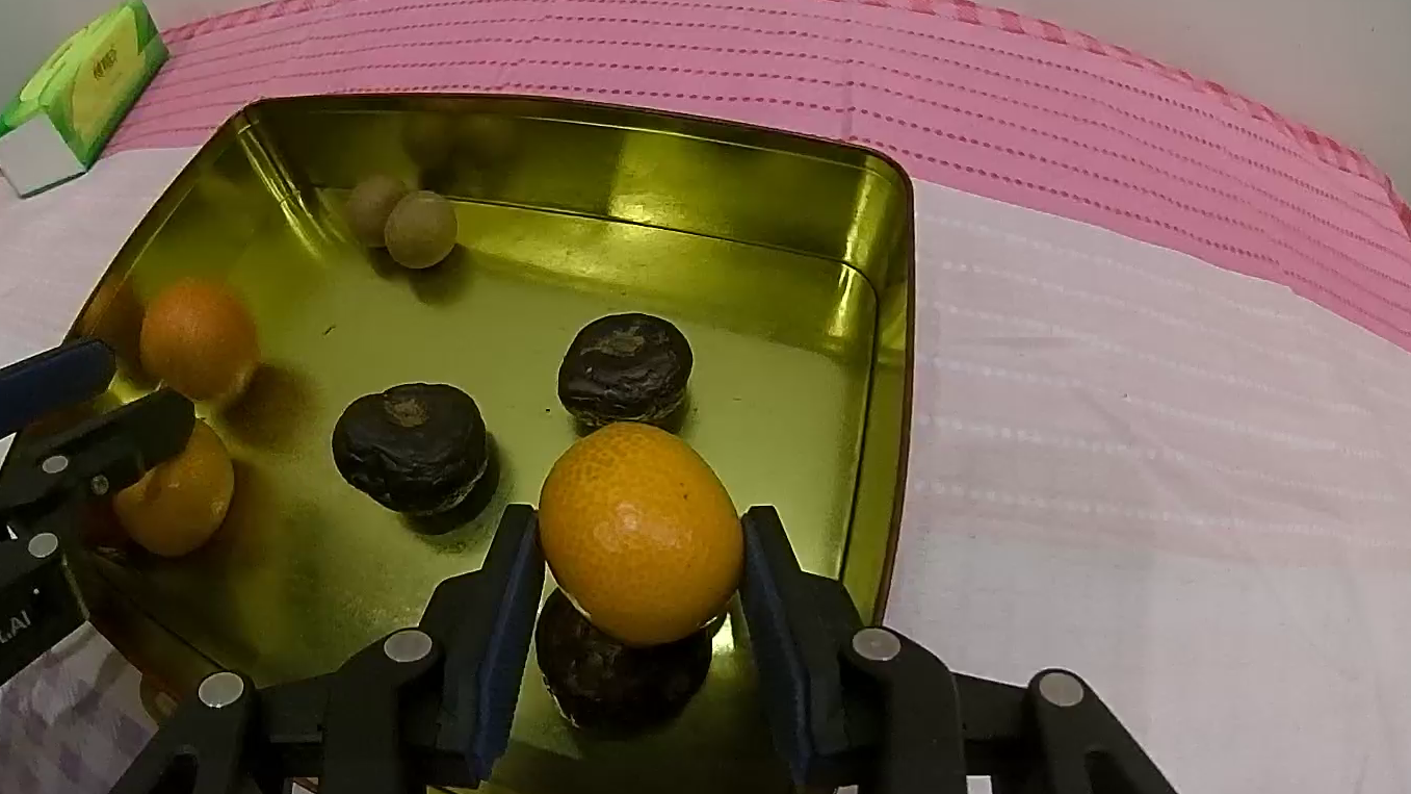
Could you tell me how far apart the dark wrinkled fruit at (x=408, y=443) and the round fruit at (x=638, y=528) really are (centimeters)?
roughly 6.7 centimeters

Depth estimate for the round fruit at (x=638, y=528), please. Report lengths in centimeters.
It's about 10.3 centimeters away.

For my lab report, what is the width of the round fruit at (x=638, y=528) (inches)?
Around 1.6 inches, I'd say.

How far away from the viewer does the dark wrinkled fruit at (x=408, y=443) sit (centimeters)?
Estimated at 14.2 centimeters.

